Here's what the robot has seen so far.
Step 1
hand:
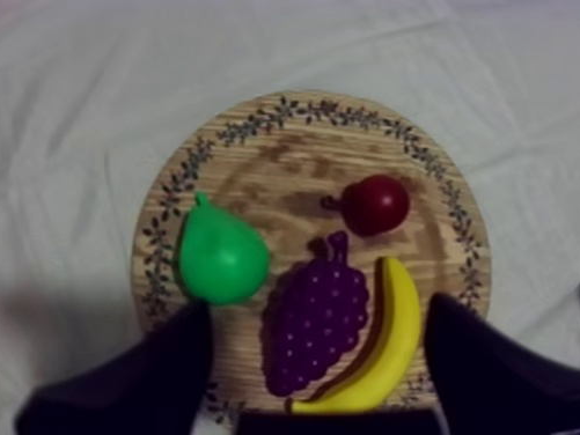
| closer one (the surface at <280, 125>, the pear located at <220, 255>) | the pear located at <220, 255> |
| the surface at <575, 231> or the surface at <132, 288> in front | the surface at <132, 288> |
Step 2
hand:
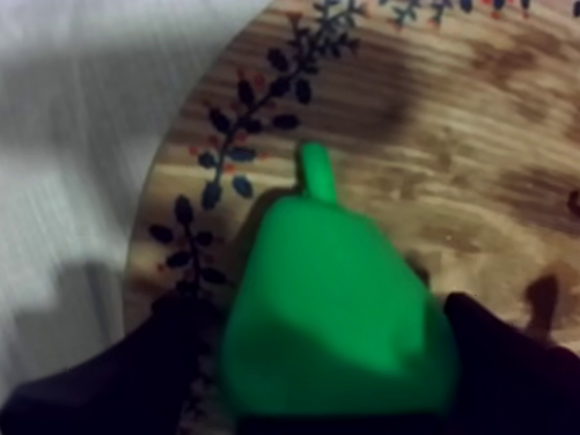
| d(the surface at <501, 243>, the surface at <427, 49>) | 3.0 in |
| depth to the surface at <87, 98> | 5.5 in |
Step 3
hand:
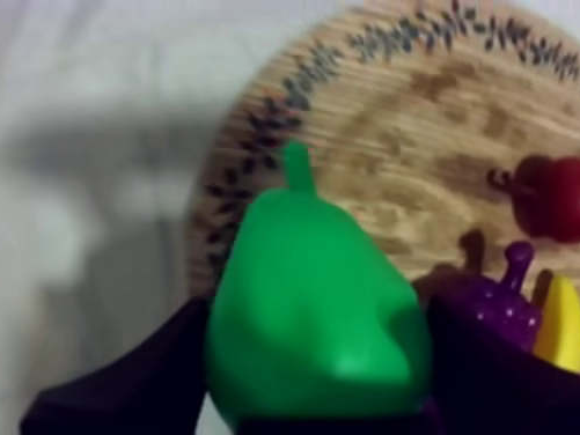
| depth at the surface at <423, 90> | 9.2 in |
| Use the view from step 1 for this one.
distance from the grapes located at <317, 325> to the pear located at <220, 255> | 3.5 in |
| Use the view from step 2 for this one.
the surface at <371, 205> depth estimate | 5.9 in |
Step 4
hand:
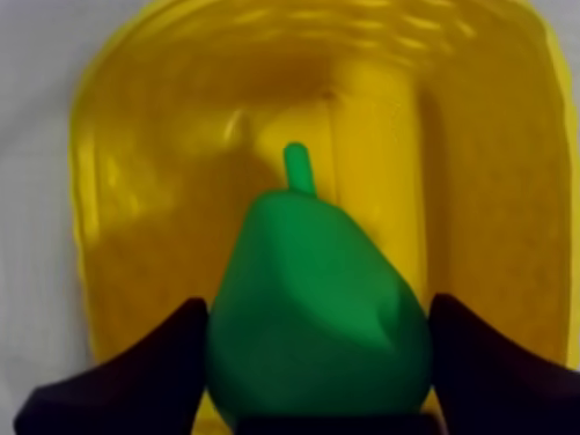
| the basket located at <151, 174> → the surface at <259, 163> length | 2.8 in |
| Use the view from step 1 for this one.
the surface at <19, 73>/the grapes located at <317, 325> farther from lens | the surface at <19, 73> |
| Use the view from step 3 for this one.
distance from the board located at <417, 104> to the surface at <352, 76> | 1.6 in |
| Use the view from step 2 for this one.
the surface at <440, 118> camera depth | 5.7 in |
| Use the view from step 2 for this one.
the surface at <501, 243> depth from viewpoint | 6.1 in |
